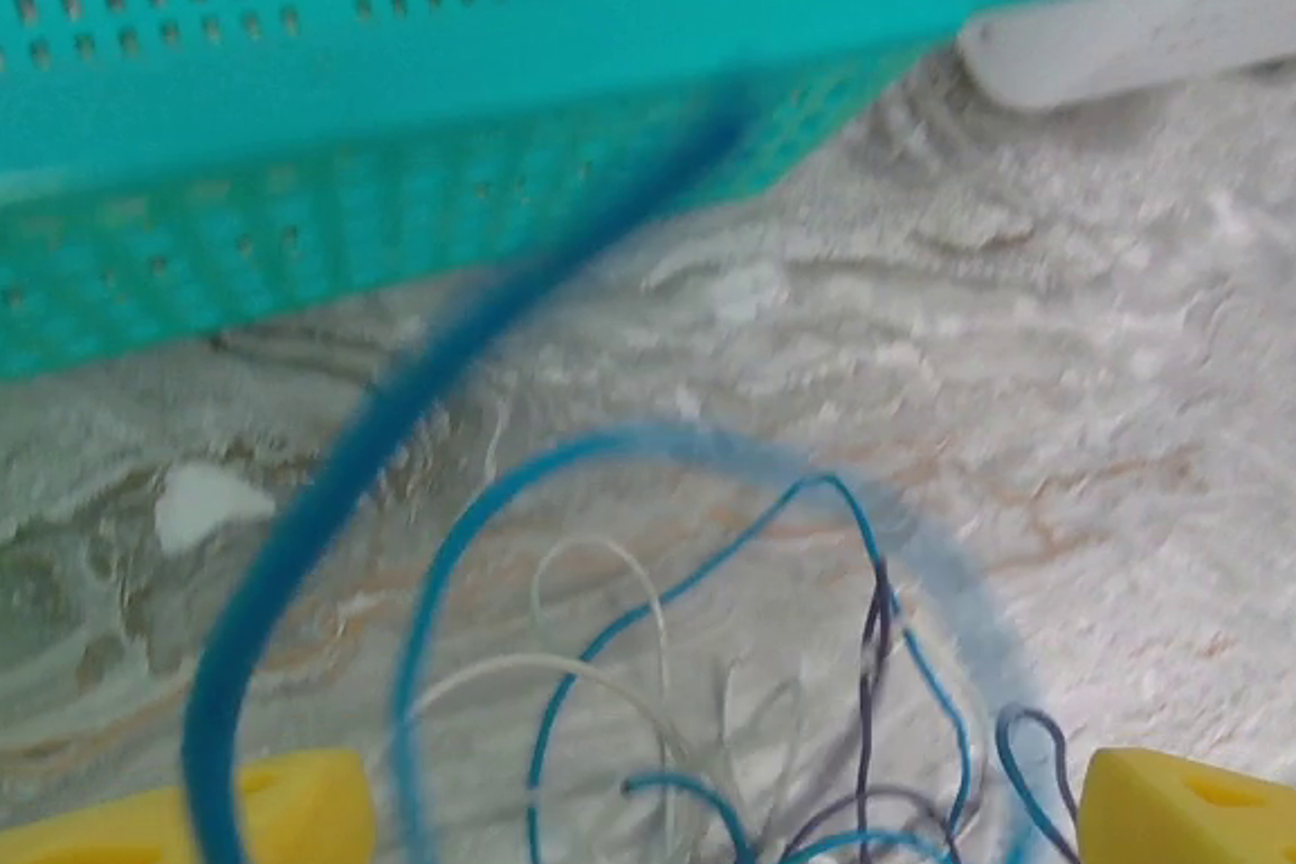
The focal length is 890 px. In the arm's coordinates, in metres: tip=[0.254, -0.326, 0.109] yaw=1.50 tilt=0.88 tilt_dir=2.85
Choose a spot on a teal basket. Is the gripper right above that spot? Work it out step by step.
Teal basket: at (248, 124)
Where the gripper would land: (605, 820)
Offset right in the picture ≈ -0.056 m
Offset up in the picture ≈ 0.065 m
Picture right, in the arm's axes = (cos(yaw), sin(yaw)) = (cos(1.50), sin(1.50)) = (0.071, 0.997)
Picture up, in the arm's axes = (-sin(yaw), cos(yaw)) = (-0.997, 0.071)
Move = offset right · picture right + offset up · picture up = -0.056 · (0.071, 0.997) + 0.065 · (-0.997, 0.071) = (-0.069, -0.051) m
Goal = tip + move = (0.254, -0.326) + (-0.069, -0.051) = (0.185, -0.377) m
Length of the move = √((-0.069)² + (-0.051)²) = 0.086 m
Lined up (within 0.02 m)? 0.086 ≥ 0.02, so no
